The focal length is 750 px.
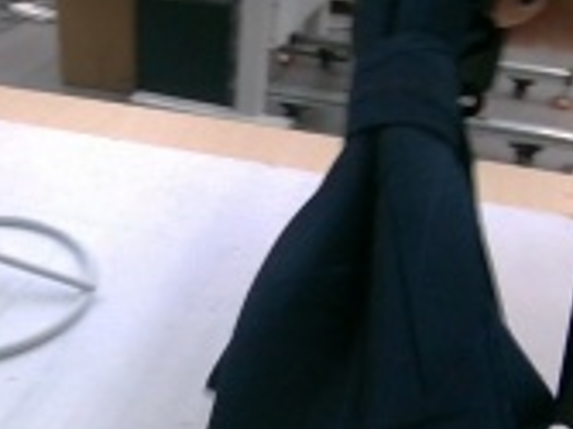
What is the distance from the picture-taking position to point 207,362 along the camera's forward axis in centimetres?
36.7

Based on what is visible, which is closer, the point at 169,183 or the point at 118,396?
the point at 118,396

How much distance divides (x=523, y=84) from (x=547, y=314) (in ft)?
8.149

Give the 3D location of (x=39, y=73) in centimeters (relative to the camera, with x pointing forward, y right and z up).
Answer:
(246.6, -84.1, 47.9)

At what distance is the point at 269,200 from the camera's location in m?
0.517

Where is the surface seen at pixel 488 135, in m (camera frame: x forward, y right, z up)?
(2.350, 0.598, 0.235)

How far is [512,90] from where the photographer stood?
108.11 inches

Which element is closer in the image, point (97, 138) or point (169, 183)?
point (169, 183)

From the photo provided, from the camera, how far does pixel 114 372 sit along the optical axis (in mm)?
353

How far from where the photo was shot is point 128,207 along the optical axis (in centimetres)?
49.0

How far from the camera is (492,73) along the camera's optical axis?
0.261 meters

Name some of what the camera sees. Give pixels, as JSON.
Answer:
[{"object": "dark cloth", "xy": [392, 334]}]

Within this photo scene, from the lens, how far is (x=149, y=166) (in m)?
0.545

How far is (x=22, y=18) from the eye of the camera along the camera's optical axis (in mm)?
2986

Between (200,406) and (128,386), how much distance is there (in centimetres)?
3.7

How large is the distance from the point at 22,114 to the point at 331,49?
222.5 cm

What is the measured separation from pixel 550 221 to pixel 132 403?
327 mm

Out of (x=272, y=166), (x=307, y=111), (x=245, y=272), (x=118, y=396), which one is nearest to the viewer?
(x=118, y=396)
